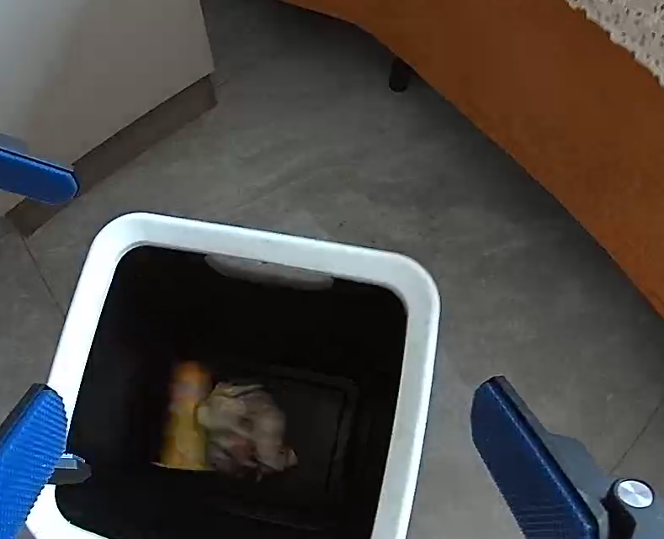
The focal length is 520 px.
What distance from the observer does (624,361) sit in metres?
0.574

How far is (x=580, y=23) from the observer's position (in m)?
0.332

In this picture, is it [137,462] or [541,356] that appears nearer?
[137,462]

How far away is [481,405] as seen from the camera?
10.9 cm

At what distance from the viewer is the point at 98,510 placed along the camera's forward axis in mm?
282

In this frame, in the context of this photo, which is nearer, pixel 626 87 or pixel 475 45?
pixel 626 87

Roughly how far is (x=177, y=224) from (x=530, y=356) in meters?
0.451

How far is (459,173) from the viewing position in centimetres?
66.4

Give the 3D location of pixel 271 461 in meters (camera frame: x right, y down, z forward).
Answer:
(-0.055, 0.186, 0.474)

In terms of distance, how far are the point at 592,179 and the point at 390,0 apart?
28.2 centimetres

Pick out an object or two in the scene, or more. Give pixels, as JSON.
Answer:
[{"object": "orange can", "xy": [187, 411]}, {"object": "crumpled snack wrapper", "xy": [250, 424]}]

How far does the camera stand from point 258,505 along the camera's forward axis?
48.4 cm

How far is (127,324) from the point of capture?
326 mm

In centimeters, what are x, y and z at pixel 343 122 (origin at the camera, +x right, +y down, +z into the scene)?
(1.9, -20.1, 68.8)

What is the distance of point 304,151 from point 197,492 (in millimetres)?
439

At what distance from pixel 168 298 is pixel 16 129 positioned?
276mm

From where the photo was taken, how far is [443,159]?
0.672 metres
